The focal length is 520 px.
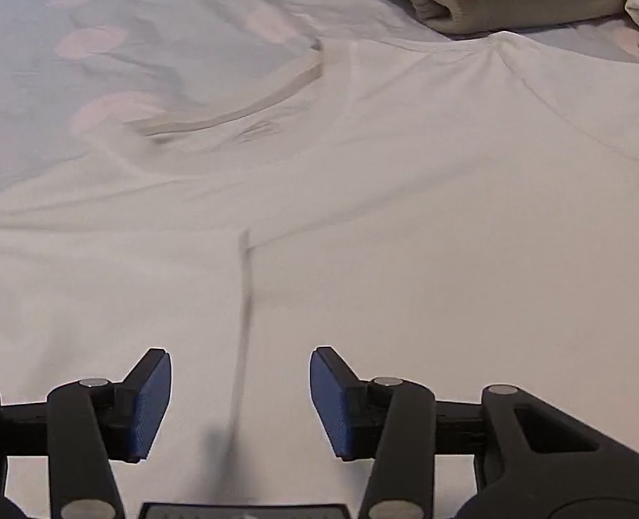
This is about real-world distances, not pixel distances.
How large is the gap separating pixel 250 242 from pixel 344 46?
18.9 centimetres

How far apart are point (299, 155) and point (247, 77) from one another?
0.106 metres

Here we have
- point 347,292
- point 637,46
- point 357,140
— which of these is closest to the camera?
point 347,292

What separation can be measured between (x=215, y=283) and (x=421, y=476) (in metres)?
0.195

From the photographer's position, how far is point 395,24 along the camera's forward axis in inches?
16.61

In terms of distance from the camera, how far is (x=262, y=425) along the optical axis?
212 millimetres

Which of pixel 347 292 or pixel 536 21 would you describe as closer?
pixel 347 292

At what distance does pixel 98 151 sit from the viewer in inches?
12.10

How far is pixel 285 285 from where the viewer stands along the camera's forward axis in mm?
255

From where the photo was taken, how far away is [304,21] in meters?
0.429

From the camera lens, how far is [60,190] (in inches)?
11.67

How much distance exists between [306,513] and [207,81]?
365 mm

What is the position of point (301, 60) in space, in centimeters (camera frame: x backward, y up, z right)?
(-38.6, 15.4, -1.1)

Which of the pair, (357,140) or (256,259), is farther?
(357,140)

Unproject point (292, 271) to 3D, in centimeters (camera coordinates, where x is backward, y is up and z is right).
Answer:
(-26.1, -0.6, -1.4)

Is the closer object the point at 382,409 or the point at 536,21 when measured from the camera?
the point at 382,409

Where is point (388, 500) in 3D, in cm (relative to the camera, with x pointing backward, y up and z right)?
(-6.7, -3.3, 1.0)

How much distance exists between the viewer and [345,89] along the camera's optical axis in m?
0.354

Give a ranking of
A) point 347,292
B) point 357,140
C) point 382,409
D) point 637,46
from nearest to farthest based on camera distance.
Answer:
point 382,409
point 347,292
point 357,140
point 637,46

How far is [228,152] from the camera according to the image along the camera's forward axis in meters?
0.319

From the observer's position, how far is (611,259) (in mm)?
264

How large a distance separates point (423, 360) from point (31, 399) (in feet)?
0.600

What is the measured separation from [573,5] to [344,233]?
1.175 ft
